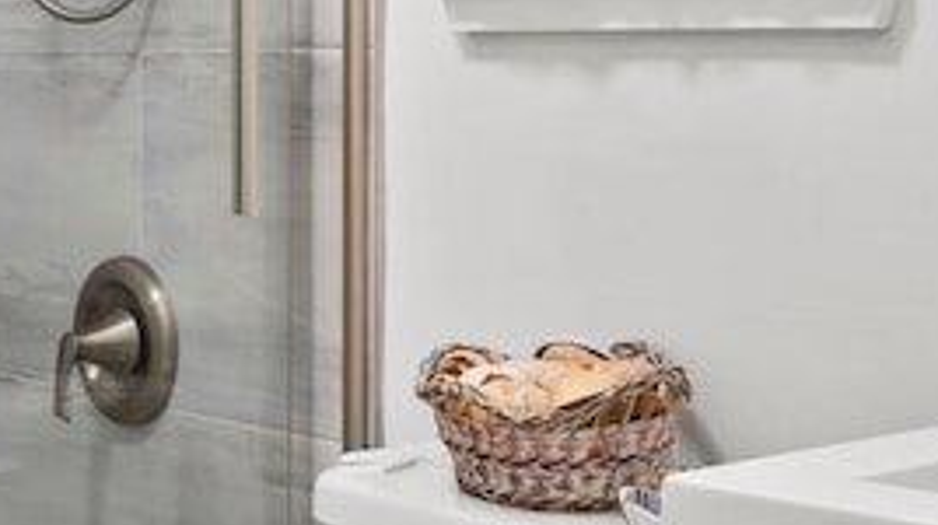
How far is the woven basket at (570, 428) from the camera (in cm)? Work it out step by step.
Opposite edges: (417, 397), (690, 397)
Real size: about 21.3 cm
Size in the image = 690 - 417 = 273 px
Focal length: about 2320 px
Distance = focal length * real size / size in the image = 2320 * 21.3 / 273 = 181.0 cm
